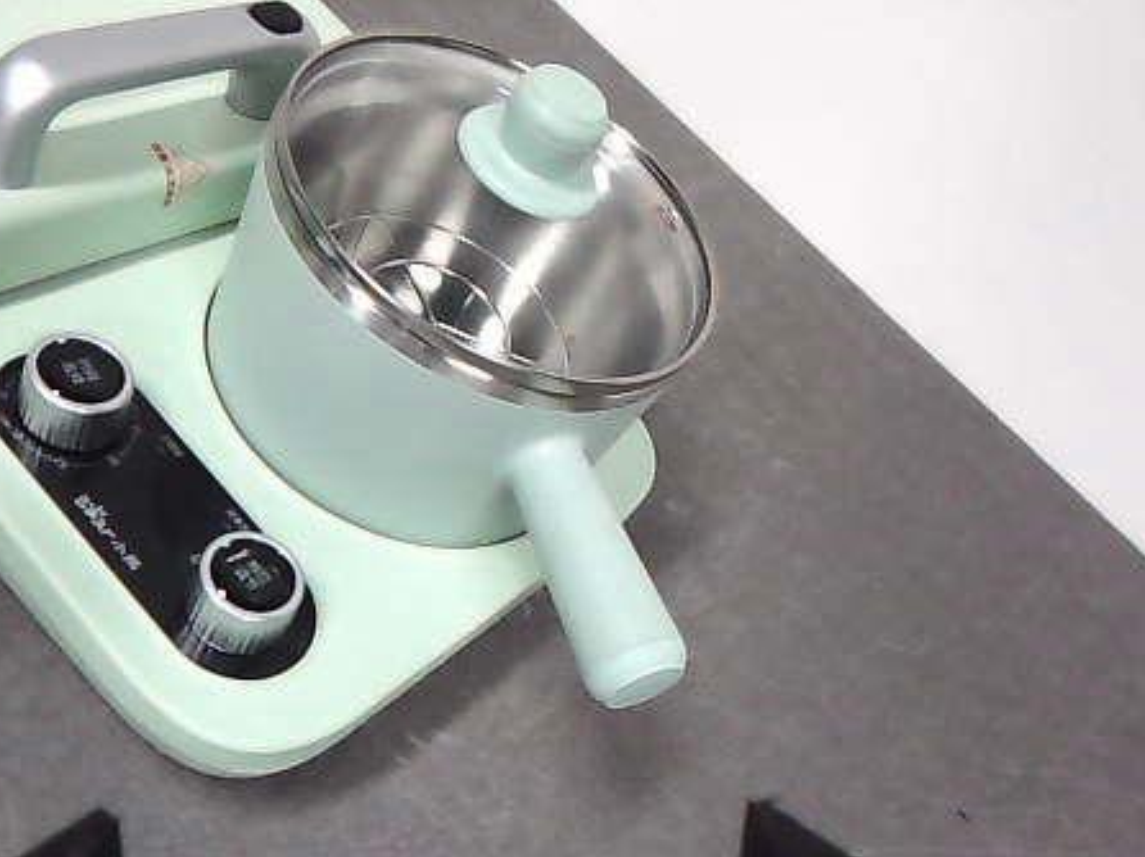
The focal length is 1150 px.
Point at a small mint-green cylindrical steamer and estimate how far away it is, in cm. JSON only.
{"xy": [540, 250], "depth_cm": 40.5}
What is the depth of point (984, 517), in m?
0.648
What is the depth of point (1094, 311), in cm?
65.6
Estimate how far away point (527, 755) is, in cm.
44.1
